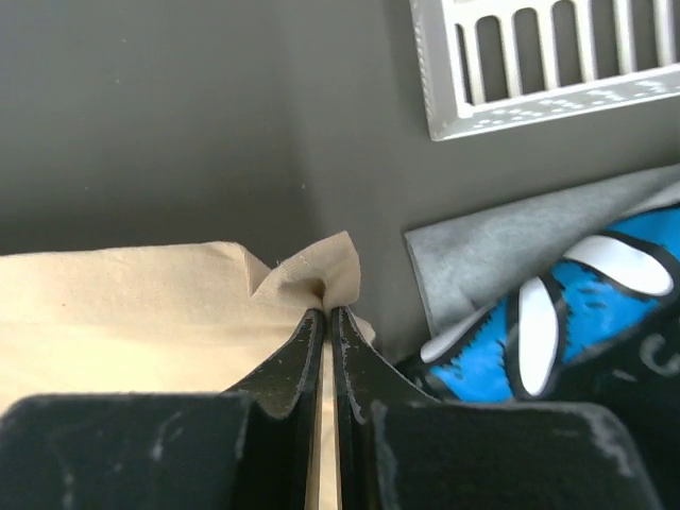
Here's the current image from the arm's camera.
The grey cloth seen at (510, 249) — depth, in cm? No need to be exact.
Somewhere near 27 centimetres.

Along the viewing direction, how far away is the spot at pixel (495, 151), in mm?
The camera is 282 millimetres from the spot at pixel (495, 151).

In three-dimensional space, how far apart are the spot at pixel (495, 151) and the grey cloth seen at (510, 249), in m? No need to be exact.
Roughly 0.07 metres in a straight line.

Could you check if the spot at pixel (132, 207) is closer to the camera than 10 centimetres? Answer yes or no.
no

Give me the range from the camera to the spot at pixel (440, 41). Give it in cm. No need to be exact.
Somewhere near 21 centimetres.

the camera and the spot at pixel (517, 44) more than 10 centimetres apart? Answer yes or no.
yes

